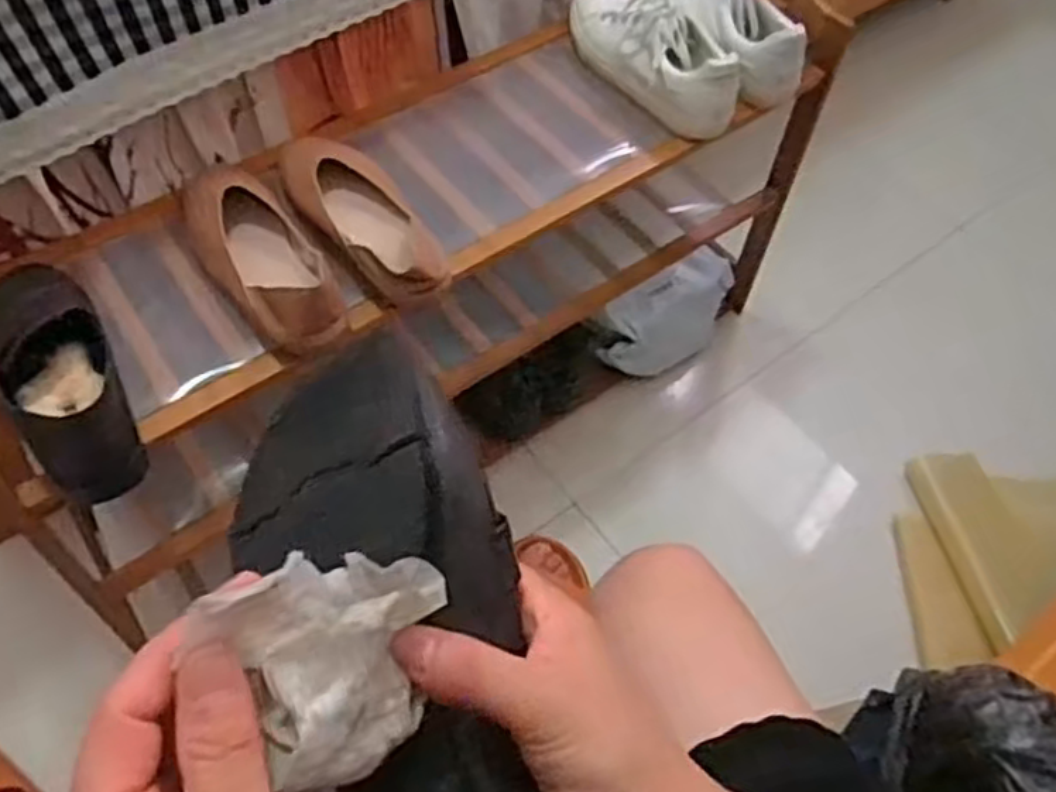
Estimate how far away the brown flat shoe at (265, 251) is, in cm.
76.9
